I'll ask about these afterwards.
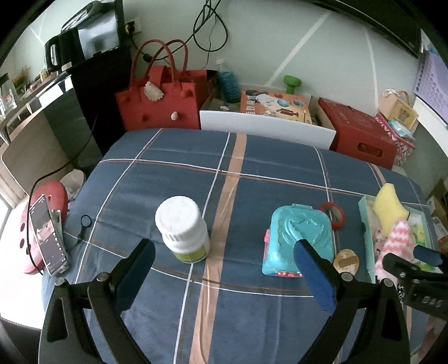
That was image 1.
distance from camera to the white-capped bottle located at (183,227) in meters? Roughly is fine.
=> about 0.17 m
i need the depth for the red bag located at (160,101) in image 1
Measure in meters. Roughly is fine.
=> about 0.45 m
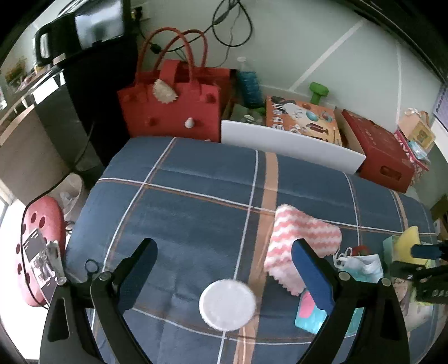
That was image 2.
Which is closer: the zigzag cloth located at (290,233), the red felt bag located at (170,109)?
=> the zigzag cloth
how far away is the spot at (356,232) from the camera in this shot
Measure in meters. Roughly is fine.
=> about 0.26 m
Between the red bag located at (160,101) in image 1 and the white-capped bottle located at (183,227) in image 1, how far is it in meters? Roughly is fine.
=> about 0.45 m
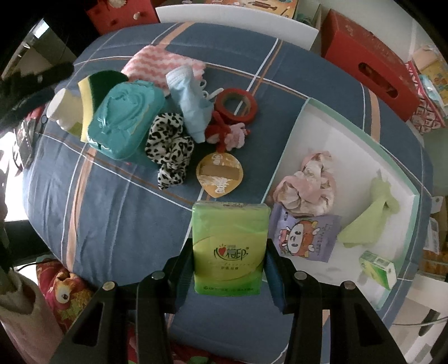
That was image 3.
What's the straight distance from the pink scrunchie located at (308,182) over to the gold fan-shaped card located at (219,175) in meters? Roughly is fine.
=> about 0.10 m
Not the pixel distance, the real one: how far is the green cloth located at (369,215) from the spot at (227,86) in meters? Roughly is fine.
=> about 0.26 m
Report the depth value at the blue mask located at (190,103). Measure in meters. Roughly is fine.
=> about 0.13 m
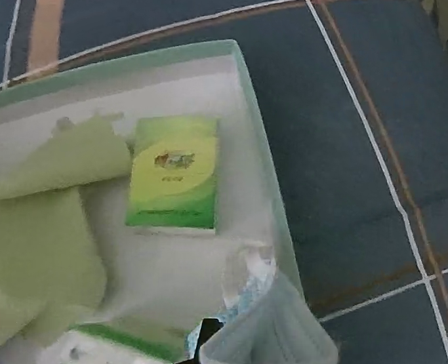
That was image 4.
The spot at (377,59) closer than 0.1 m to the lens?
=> nope
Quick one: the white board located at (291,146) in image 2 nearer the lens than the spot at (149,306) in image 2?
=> nope
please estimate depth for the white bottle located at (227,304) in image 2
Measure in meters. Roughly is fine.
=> about 0.13 m
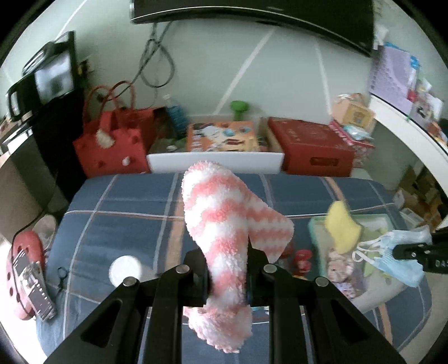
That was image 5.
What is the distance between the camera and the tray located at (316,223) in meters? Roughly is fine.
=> about 0.35 m
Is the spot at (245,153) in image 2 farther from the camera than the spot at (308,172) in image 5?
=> nope
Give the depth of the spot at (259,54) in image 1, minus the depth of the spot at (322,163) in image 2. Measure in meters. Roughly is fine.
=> 0.11 m
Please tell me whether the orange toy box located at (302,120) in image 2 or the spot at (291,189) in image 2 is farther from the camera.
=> the orange toy box located at (302,120) in image 2
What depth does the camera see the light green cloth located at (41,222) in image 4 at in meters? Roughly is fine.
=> about 0.20 m
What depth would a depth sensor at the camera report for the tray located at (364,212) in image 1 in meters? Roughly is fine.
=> about 0.26 m
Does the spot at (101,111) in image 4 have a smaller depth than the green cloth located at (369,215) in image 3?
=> nope
